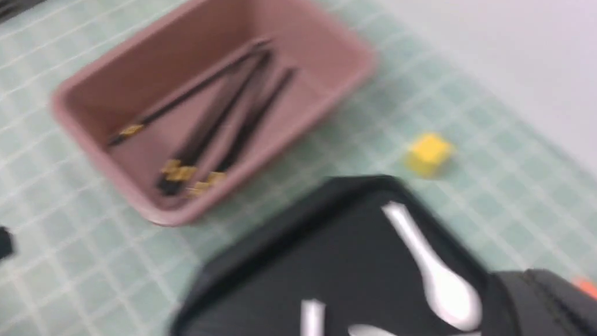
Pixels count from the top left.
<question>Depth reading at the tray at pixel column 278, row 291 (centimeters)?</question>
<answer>53.1 cm</answer>
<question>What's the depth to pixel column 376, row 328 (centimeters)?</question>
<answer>51.0 cm</answer>
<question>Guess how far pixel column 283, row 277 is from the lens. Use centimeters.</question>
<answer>53.8 cm</answer>
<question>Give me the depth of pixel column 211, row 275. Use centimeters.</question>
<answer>53.1 cm</answer>
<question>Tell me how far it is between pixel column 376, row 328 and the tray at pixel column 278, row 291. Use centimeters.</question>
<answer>10.3 cm</answer>
